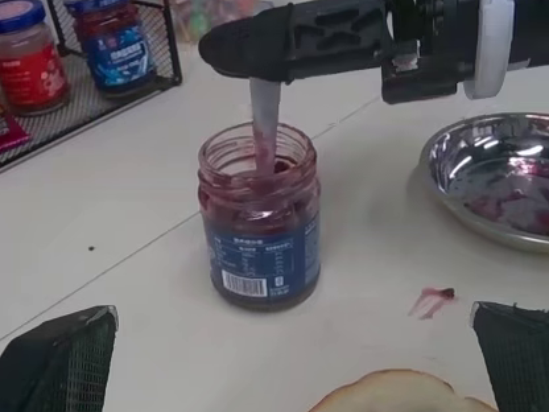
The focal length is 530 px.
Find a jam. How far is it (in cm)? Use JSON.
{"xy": [261, 186], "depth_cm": 23.1}
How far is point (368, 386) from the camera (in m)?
0.22
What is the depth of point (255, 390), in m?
0.24
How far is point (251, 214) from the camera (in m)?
0.23
